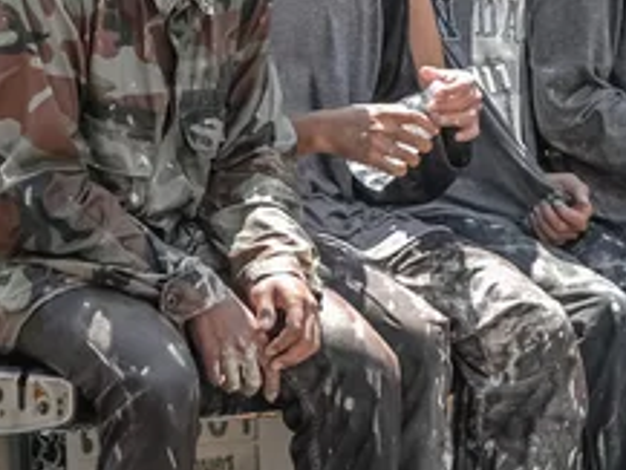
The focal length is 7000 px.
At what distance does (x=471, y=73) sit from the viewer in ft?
39.7

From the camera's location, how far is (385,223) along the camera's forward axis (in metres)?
11.8

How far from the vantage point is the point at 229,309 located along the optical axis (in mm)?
10395

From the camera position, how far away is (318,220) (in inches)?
463

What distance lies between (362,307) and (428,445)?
0.84 ft

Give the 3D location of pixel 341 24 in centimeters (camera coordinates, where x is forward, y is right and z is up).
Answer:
(1172, 5, 35)

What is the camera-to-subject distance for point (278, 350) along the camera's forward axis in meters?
10.4

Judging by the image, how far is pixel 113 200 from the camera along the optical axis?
34.7 ft

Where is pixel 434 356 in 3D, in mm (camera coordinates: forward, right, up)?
(10930, 189, -189)

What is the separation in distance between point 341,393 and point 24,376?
23.3 inches

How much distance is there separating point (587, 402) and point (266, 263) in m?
1.05

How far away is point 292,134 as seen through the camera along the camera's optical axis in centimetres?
1120

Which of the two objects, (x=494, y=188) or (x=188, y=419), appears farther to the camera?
(x=494, y=188)

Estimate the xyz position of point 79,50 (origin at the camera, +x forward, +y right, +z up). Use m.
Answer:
(10.53, -0.35, 0.28)

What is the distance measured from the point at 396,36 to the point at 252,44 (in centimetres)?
82

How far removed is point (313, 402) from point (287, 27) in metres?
1.25

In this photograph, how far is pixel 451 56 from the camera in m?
12.2

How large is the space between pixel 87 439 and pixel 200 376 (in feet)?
0.67

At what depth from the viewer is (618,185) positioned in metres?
12.4
